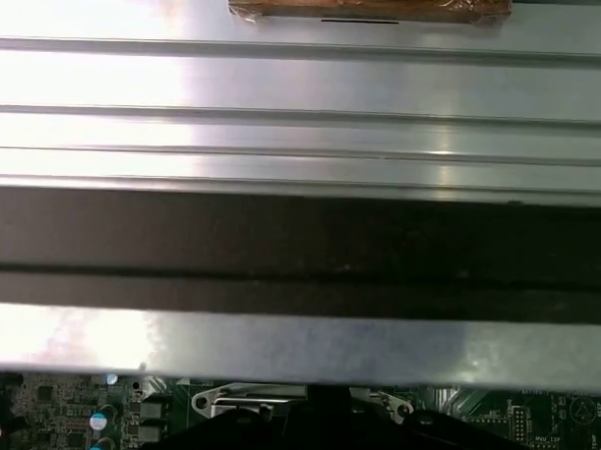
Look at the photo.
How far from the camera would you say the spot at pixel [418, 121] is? Around 0.221 m.
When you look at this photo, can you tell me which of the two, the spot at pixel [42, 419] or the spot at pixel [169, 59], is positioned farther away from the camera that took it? The spot at pixel [169, 59].
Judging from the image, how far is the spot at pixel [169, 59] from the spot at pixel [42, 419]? Around 0.196 m.
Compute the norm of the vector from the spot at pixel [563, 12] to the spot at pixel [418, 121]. Around 0.105 m.
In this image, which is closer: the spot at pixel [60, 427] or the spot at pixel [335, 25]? The spot at pixel [60, 427].
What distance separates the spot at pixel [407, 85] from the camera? Around 0.221 m.
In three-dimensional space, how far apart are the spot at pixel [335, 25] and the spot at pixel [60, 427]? Around 0.252 m.
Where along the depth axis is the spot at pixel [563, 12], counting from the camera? Around 0.223 m.
